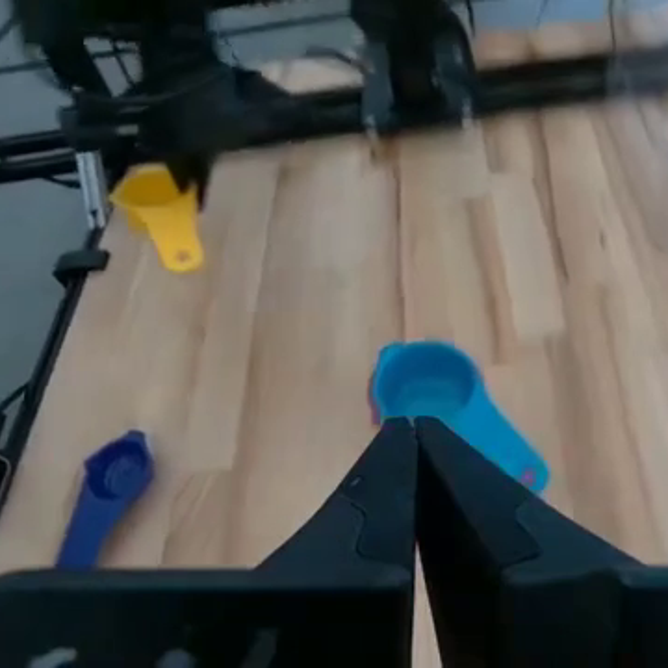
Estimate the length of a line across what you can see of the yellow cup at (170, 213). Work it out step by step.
Actual size ≈ 5.6 cm
Edge pixels: (145, 233), (196, 193)
Size in pixels = √((196 − 145)² + (233 − 193)²) = 65 px
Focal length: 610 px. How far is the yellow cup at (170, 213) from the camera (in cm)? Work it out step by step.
Distance from the camera = focal length × actual size ÷ size in pixels = 610 × 5.6 ÷ 65 = 52.6 cm
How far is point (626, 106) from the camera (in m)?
0.652
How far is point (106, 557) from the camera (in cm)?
45.2
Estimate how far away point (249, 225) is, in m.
0.642
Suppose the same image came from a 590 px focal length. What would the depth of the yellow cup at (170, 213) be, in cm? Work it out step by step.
Distance from the camera = focal length × actual size ÷ size in pixels = 590 × 5.6 ÷ 65 = 50.8 cm
